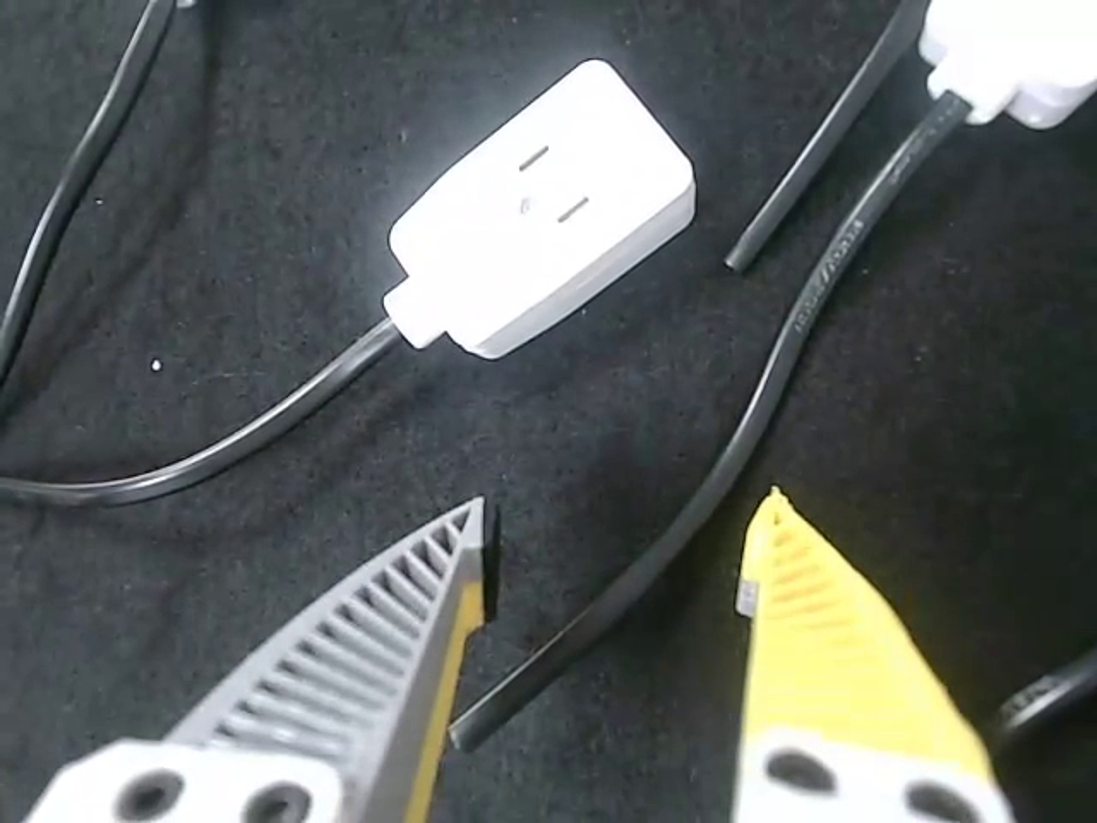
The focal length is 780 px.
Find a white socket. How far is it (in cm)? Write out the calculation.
Pixel: (540, 208)
Opposite edges: (399, 332), (659, 124)
Size in pixels = sqrt((659 - 399)**2 + (332 - 124)**2) = 333 px
True size ~ 5.7 cm
Depth = focal length * true size / size in pixels = 780 * 5.7 / 333 = 13.4 cm
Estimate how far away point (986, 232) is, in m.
0.132
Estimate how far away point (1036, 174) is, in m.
0.131
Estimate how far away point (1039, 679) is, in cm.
12.1
